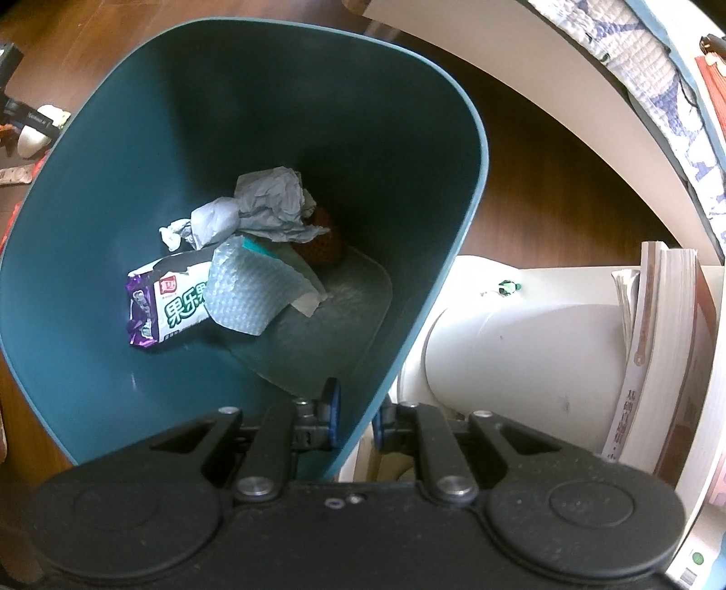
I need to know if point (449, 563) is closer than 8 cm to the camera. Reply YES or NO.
YES

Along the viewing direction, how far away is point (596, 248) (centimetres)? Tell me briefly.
Around 63.2 cm.

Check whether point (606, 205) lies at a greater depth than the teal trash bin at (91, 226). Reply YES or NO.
YES

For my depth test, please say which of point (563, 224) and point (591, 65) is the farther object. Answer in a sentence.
Point (563, 224) is the farther one.

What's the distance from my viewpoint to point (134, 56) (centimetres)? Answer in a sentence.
I'd estimate 11.2 cm.

